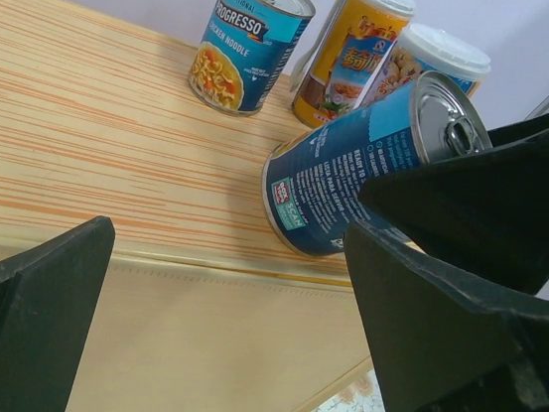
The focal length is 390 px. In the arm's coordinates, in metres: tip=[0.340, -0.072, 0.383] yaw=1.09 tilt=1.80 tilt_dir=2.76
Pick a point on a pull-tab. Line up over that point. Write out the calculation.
Pull-tab: at (462, 138)
Spot straight below the gripper: (167, 326)
Gap right in the picture ≈ 0.100 m
Gap up in the picture ≈ 0.051 m
Picture right, in the arm's axes = (cos(yaw), sin(yaw)) = (cos(1.09), sin(1.09)) = (0.462, 0.887)
Picture up, in the arm's axes = (-sin(yaw), cos(yaw)) = (-0.887, 0.462)
Move = gap right * picture right + gap up * picture up = 0.100 * (0.462, 0.887) + 0.051 * (-0.887, 0.462) = (0.001, 0.112) m
Target = tip + move = (0.340, -0.072) + (0.001, 0.112) = (0.341, 0.040) m
Distance to move = sqrt(0.001^2 + 0.112^2) = 0.112 m
Already lined up (within 0.02 m)? 0.112 >= 0.02, so no
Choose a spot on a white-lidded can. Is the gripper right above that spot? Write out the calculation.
White-lidded can: at (424, 49)
Spot straight below the gripper: (167, 326)
Gap right in the picture ≈ 0.107 m
Gap up in the picture ≈ 0.141 m
Picture right, in the arm's axes = (cos(yaw), sin(yaw)) = (cos(1.09), sin(1.09)) = (0.462, 0.887)
Picture up, in the arm's axes = (-sin(yaw), cos(yaw)) = (-0.887, 0.462)
Move = gap right * picture right + gap up * picture up = 0.107 * (0.462, 0.887) + 0.141 * (-0.887, 0.462) = (-0.076, 0.160) m
Target = tip + move = (0.340, -0.072) + (-0.076, 0.160) = (0.264, 0.088) m
Distance to move = sqrt((-0.076)^2 + 0.160^2) = 0.177 m
Lined up (within 0.02 m)? 0.177 >= 0.02, so no
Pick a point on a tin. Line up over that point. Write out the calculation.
Tin: at (375, 10)
Spot straight below the gripper: (167, 326)
Gap right in the picture ≈ 0.104 m
Gap up in the picture ≈ 0.242 m
Picture right, in the arm's axes = (cos(yaw), sin(yaw)) = (cos(1.09), sin(1.09)) = (0.462, 0.887)
Picture up, in the arm's axes = (-sin(yaw), cos(yaw)) = (-0.887, 0.462)
Move = gap right * picture right + gap up * picture up = 0.104 * (0.462, 0.887) + 0.242 * (-0.887, 0.462) = (-0.167, 0.204) m
Target = tip + move = (0.340, -0.072) + (-0.167, 0.204) = (0.173, 0.132) m
Distance to move = sqrt((-0.167)^2 + 0.204^2) = 0.264 m
Already lined up (within 0.02 m)? 0.264 >= 0.02, so no
